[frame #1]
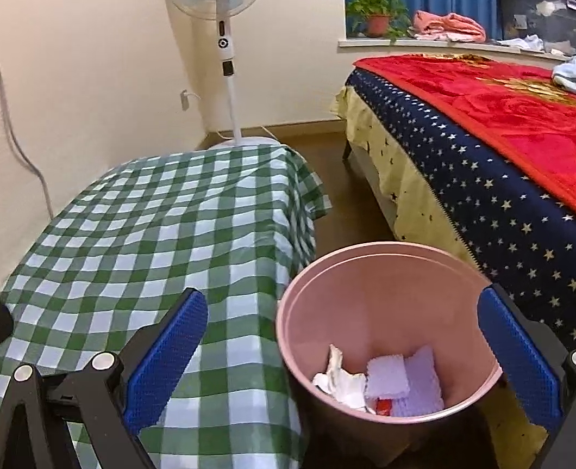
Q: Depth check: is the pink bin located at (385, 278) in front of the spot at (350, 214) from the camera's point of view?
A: Yes
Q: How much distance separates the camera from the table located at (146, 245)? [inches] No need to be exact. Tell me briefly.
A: It's roughly 18 in from the lens.
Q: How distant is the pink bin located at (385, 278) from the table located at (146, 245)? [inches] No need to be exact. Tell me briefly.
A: Somewhere around 14 in.
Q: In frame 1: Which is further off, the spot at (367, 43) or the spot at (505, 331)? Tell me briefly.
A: It would be the spot at (367, 43).
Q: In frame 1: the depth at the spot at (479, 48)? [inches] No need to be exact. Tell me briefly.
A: 55 in from the camera.
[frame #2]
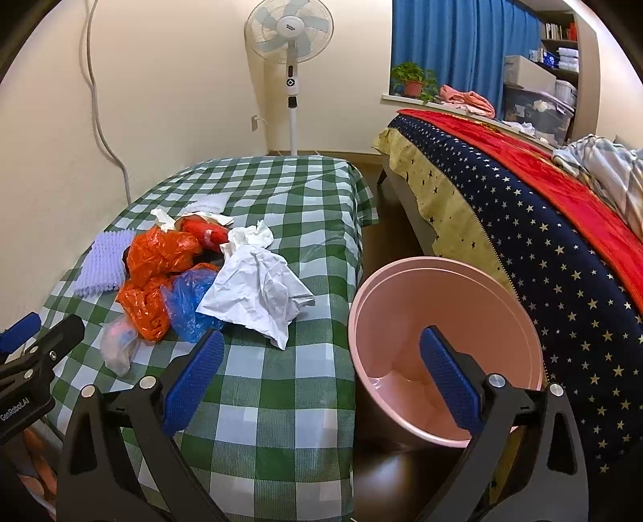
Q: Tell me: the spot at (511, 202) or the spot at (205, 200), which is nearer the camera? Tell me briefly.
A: The spot at (511, 202) is nearer.
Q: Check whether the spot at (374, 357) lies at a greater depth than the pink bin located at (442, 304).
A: Yes
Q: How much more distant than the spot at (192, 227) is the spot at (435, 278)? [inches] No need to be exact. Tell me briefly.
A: 2 in.
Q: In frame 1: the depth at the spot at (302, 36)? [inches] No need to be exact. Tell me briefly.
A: Looks like 57 in.
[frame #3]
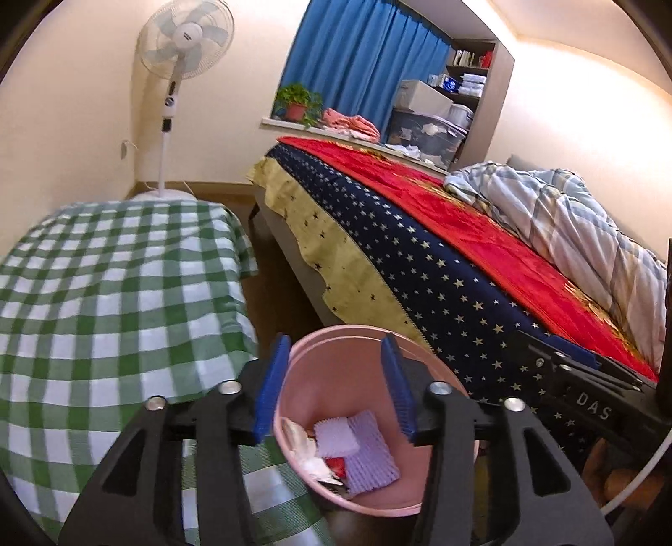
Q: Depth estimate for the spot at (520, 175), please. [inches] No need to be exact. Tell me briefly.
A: 26 in.
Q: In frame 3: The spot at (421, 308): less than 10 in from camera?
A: No
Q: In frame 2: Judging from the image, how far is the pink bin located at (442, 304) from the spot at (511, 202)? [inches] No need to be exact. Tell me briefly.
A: That's roughly 8 in.
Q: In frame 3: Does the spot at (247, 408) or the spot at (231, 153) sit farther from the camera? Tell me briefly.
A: The spot at (231, 153) lies farther out.
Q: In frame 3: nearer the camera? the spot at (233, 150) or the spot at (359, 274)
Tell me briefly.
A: I'd say the spot at (359, 274).
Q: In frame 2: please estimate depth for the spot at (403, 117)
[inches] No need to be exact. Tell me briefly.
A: 33 in, roughly.
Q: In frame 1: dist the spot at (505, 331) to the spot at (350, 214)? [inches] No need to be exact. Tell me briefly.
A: Around 42 in, point to point.
